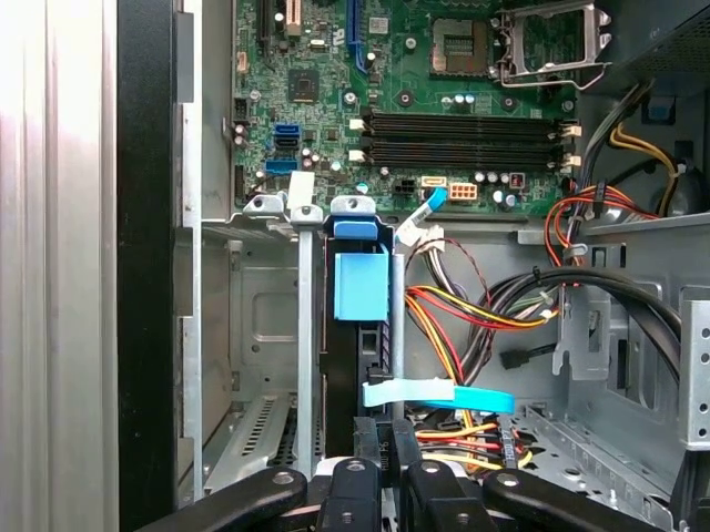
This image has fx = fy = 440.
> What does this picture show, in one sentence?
It shows the inside of an open computer case, with a black gripper reaching in from the bottom edge.
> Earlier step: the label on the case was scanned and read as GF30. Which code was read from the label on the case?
GF30
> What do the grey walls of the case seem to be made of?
Sheet metal
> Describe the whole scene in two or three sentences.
A green circuit board with black memory slots sits at the top of an open grey case. Below it are bundles of black, red, yellow and orange cables, along with a bright blue part in the middle and a light blue strap. Black gripper fingers reach in from the bottom of the view.
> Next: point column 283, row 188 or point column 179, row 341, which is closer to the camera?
point column 179, row 341
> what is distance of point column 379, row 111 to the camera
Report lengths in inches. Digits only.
12.3
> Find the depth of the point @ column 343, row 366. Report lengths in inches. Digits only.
7.0
